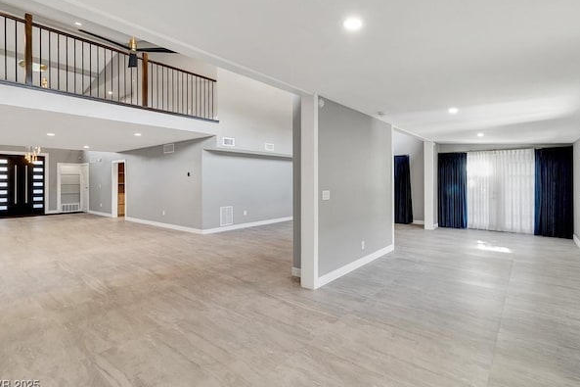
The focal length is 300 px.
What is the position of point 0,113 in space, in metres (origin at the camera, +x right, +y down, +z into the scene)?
(-4.50, -1.25, 4.78)

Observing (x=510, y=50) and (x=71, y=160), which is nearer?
(x=510, y=50)

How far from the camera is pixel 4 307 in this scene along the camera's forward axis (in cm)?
325

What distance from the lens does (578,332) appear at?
261cm

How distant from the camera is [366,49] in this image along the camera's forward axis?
2.40 m

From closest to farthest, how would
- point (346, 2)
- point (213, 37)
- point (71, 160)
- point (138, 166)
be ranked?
point (346, 2)
point (213, 37)
point (138, 166)
point (71, 160)

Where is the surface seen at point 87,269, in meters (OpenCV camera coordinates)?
(-3.03, 1.14, 4.61)

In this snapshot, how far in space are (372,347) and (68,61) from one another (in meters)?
11.9

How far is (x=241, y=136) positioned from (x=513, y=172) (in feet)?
23.4

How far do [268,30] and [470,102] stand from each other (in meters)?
3.07

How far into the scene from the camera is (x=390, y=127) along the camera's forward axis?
5623mm

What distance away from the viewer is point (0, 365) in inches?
87.7

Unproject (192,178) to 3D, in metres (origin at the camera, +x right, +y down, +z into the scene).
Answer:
(-2.56, -0.39, 7.95)

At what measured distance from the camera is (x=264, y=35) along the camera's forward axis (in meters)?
2.20

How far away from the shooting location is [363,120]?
474 cm

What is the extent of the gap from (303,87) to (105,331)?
312cm

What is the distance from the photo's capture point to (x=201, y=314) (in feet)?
9.98

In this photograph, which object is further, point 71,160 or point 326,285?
point 71,160

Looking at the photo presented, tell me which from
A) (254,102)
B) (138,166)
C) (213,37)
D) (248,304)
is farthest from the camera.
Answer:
(138,166)

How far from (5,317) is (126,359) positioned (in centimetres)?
168

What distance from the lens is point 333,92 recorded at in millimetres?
3673

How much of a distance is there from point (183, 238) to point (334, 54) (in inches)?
229

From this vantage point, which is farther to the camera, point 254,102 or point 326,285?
point 254,102
